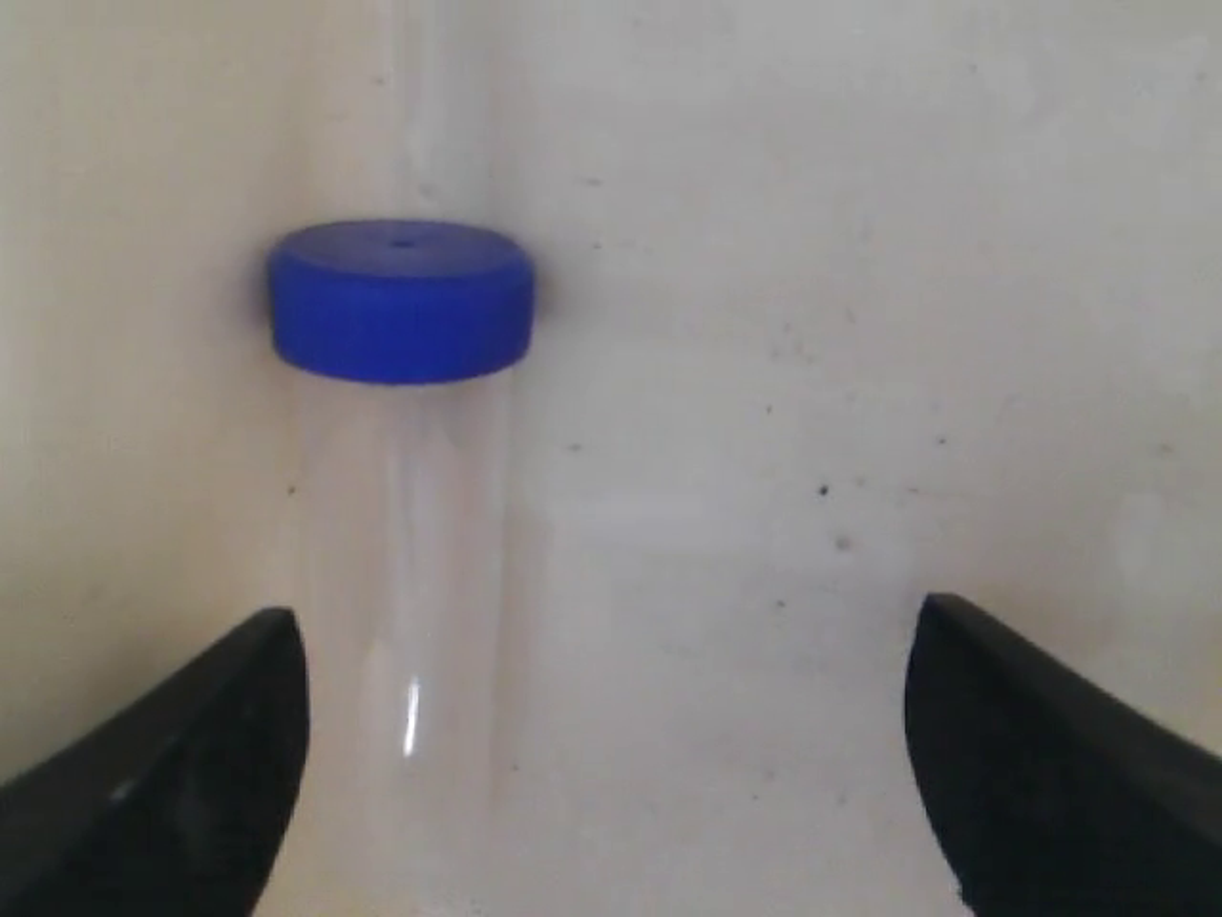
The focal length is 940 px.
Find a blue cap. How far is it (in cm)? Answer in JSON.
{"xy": [400, 302], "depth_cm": 11.1}
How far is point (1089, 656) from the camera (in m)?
0.127
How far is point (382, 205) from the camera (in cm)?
13.7
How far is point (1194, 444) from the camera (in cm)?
11.6
